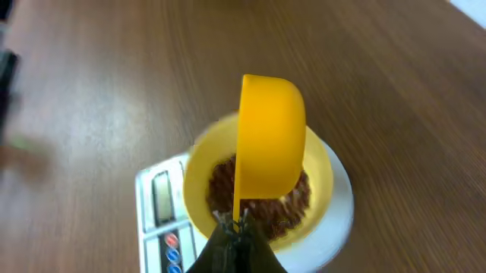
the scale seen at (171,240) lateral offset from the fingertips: Left by 7cm.
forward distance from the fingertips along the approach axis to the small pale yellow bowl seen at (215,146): 13cm.
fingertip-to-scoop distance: 3cm.
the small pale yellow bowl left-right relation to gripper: Left.
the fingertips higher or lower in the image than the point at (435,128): Lower.
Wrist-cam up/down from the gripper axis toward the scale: Down.
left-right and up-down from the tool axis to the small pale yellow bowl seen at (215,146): Left by 2cm, then down by 3cm.
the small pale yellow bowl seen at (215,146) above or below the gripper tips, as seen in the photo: Above.
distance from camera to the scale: 25cm.
